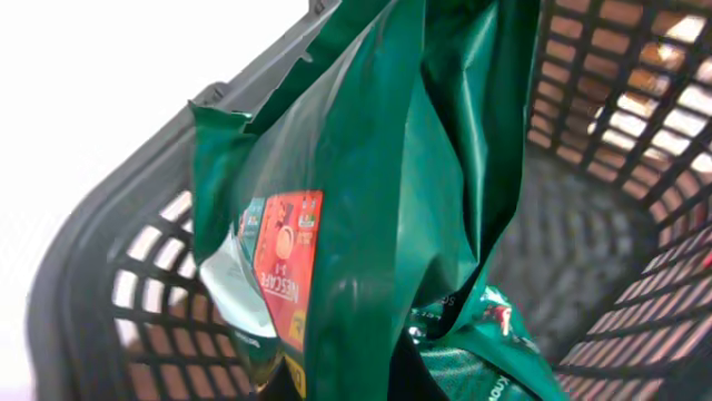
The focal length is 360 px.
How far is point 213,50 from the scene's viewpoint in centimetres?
34.8

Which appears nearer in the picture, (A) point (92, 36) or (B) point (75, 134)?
(A) point (92, 36)

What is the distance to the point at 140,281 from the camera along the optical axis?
26.7cm

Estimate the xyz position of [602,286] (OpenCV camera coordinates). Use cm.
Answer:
(22.6, 7.8, 32.9)

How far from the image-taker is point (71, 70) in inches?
11.52

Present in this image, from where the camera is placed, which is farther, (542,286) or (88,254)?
(542,286)

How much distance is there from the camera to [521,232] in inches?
14.90

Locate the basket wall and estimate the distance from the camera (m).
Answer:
(100, 291), 0.245 m

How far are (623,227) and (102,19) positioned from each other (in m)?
0.49

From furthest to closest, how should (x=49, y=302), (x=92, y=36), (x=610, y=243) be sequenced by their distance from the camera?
(x=610, y=243)
(x=92, y=36)
(x=49, y=302)

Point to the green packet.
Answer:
[388,201]

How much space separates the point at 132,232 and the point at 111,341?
0.07 metres

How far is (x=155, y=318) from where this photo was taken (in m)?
0.27

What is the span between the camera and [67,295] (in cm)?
23.0

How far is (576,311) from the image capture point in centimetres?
32.9

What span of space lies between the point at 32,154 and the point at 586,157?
0.50 m

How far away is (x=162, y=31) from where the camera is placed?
0.31 m

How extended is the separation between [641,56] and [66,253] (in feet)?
1.32

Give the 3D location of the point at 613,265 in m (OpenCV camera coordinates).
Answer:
(0.240, 0.060, 0.334)
